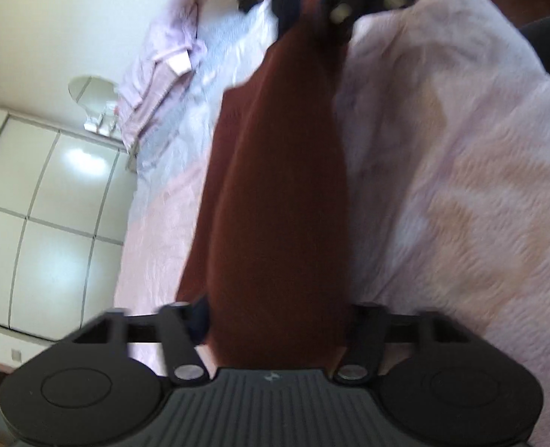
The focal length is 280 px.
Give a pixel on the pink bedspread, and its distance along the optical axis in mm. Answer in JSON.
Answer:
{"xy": [463, 210], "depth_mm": 117}

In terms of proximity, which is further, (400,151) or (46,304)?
(46,304)

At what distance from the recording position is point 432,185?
13.3 cm

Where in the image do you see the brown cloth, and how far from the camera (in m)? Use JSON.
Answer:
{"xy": [276, 195], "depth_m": 0.112}

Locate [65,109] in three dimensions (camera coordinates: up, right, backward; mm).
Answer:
(903, -1642, -1584)

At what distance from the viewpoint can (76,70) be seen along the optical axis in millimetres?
1291

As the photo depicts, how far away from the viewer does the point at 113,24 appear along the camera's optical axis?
1.05 metres

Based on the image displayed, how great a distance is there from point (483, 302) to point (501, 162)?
7.0cm

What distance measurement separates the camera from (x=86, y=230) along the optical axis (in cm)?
180.8

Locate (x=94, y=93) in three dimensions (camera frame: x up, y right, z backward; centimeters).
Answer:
(92.5, -127.9, -150.9)

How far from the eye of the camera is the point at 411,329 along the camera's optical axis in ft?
0.27

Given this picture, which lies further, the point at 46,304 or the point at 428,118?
the point at 46,304

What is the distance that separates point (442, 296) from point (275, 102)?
122 millimetres

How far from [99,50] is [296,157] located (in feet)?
6.04

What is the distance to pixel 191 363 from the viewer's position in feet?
0.21

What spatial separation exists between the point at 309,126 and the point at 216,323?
0.09m

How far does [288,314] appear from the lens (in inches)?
3.80

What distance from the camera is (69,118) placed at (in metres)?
1.68

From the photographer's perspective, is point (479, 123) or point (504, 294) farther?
point (479, 123)
